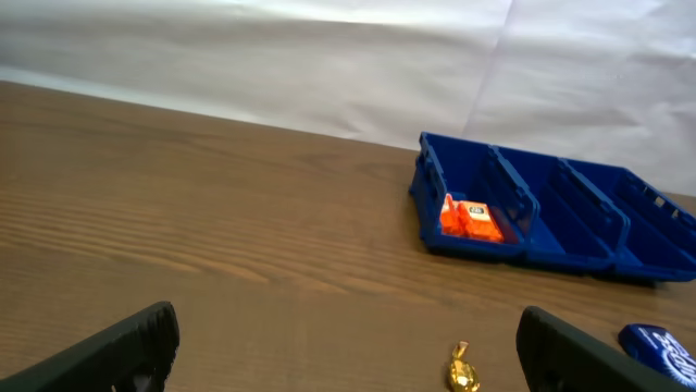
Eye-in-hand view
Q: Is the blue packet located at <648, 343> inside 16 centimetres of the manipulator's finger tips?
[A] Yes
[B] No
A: B
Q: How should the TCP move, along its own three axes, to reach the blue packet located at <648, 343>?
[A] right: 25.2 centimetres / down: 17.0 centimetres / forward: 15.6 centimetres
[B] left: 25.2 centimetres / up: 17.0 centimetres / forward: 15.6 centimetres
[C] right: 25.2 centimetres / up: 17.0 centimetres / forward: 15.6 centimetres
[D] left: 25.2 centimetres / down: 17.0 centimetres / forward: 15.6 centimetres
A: A
